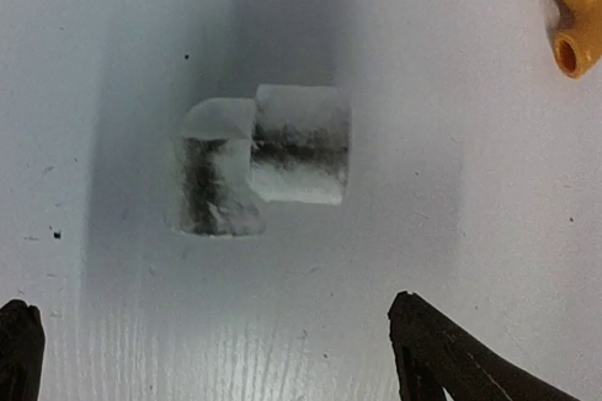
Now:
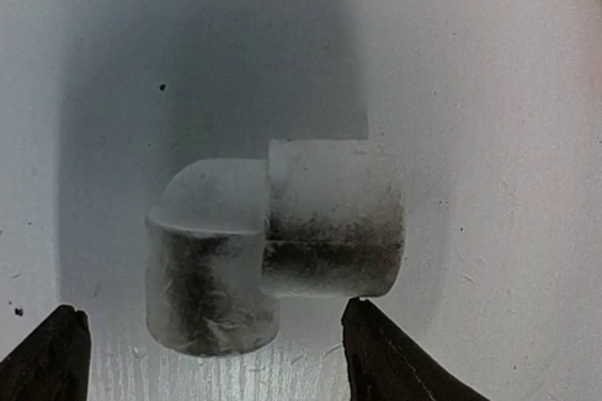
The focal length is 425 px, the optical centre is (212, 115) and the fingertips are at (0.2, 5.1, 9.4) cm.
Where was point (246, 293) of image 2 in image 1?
[239, 185]
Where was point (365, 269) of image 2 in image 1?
[323, 166]
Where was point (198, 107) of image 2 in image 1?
[213, 72]
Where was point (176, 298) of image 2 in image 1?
[188, 187]
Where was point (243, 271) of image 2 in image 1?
[236, 166]
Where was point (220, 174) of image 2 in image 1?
[225, 105]
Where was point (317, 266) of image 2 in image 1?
[288, 162]
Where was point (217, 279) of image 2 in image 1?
[218, 171]
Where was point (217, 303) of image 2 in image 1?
[217, 190]
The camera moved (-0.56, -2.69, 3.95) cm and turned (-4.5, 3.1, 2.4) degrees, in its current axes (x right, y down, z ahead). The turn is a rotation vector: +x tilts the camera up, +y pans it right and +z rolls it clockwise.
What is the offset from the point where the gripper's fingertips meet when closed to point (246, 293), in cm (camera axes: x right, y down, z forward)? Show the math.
Match in image 1: (239, 185)
Lens distortion: small
Corrected for the turn = (239, 185) rotated by (4.5, -3.1, -2.4) degrees = (218, 150)
Parallax in y = 150 - 293 = -143 px
Pixels from centre = 150 - 115 = 35 px
Depth = (focal length × move down - pixels from centre × move ahead) / parallax = (425 × (-2.69) - 35 × 3.95) / (-143) = (-1143.25 - 138.25) / (-143) = -1281.5 / (-143) = 9.0 cm
Right of the camera ≈ 0.8 cm
Down from the camera ≈ 4.0 cm
From the fingertips = (right, down, depth) - fingertips = (0.8, 4.0, 9.0) - (0.2, 5.1, 9.4) = (0.6, -1.1, -0.4) cm
Between the fingers? maybe
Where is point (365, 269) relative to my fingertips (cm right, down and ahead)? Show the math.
Match in image 1: (323, 166)
Lens distortion: too large to triangulate
Depth ≈ 7.8 cm
Right of the camera ≈ 3.1 cm
Down from the camera ≈ 3.1 cm
From the fingertips = (right, down, depth) - fingertips = (3.1, 3.1, 7.8) - (0.2, 5.1, 9.4) = (2.9, -2.0, -1.6) cm
Between the fingers? no
